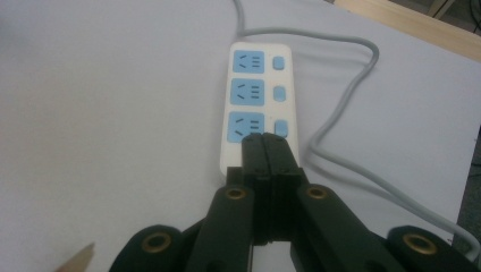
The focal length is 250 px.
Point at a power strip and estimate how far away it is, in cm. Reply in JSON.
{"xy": [259, 111], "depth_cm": 24.2}
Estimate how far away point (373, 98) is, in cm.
29.1
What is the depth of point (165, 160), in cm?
24.7
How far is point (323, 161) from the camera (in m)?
0.252
